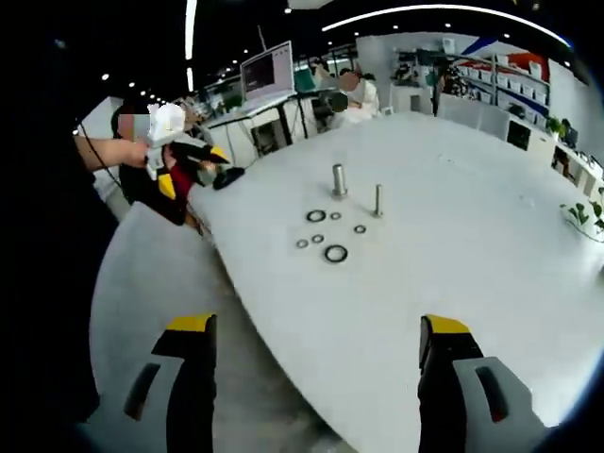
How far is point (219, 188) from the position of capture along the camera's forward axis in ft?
2.038

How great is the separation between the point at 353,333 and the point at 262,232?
0.257m

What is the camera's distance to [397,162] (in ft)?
1.571

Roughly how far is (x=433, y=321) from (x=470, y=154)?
64.9cm

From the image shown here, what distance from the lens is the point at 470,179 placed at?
358mm

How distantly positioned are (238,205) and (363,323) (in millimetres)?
420

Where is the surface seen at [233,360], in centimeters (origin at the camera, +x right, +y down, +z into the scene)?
(-10.9, 18.9, 23.2)

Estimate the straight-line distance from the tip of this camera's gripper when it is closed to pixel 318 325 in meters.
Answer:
0.114

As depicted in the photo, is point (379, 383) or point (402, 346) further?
point (402, 346)

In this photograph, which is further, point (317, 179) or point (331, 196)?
point (317, 179)

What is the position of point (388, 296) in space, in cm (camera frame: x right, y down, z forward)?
(10.0, 8.3, 23.0)

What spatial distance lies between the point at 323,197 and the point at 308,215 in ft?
0.211

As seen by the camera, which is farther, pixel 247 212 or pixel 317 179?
pixel 317 179

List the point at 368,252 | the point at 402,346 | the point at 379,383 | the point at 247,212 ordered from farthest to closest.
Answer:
the point at 247,212 → the point at 368,252 → the point at 402,346 → the point at 379,383

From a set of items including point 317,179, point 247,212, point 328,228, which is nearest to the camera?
point 328,228

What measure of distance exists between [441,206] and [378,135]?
481 mm

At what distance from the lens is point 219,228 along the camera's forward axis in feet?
1.445

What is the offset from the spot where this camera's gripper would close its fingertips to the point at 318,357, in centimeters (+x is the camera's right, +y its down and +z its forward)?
(0.7, 8.1, 6.9)

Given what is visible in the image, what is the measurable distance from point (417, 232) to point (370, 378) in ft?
0.752

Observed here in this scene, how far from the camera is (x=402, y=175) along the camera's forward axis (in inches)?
16.83

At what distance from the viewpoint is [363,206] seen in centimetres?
37.3

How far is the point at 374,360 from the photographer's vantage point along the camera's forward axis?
0.176 m

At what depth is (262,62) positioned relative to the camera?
0.630 metres

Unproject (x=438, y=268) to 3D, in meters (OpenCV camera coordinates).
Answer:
(0.181, 0.052, 0.235)

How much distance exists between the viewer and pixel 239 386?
7.85 inches

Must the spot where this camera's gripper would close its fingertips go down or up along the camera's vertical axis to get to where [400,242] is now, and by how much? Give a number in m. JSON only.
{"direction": "up", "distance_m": 0.045}

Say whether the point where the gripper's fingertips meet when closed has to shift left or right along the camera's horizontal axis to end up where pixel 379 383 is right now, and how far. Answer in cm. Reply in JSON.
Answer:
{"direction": "right", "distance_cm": 7.0}
